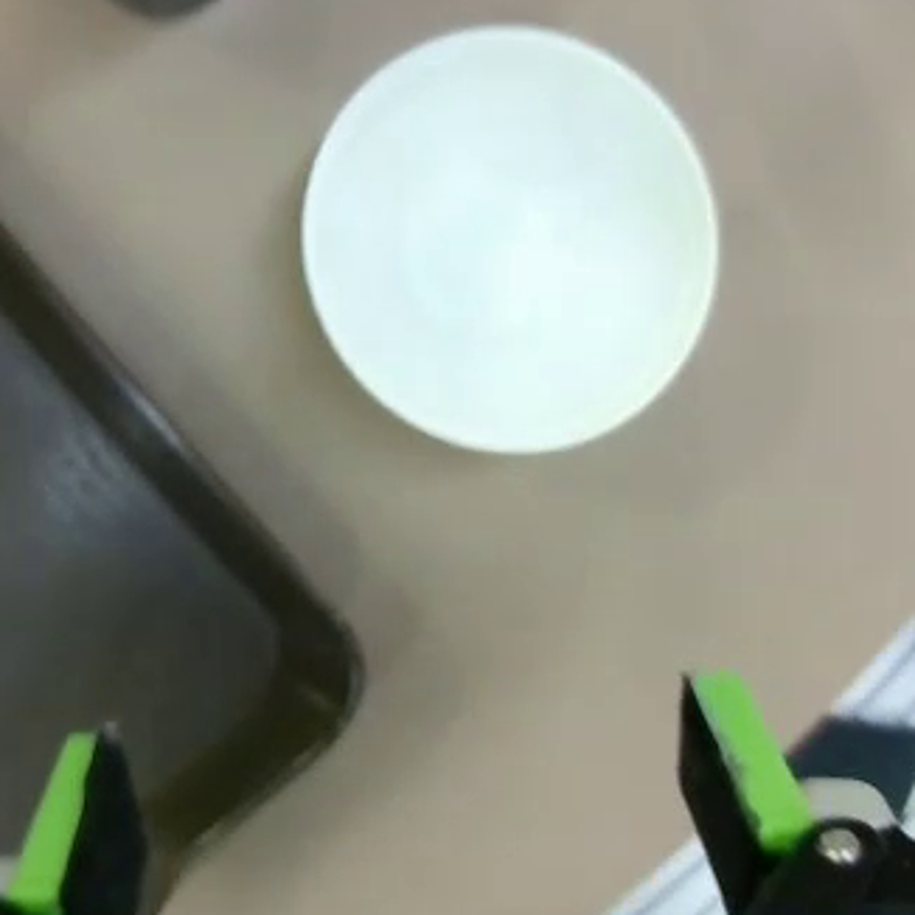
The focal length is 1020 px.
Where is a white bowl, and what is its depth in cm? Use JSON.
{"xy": [512, 245], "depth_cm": 26.0}
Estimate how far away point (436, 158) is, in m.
0.258
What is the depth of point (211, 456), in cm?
29.8
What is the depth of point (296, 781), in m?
0.299
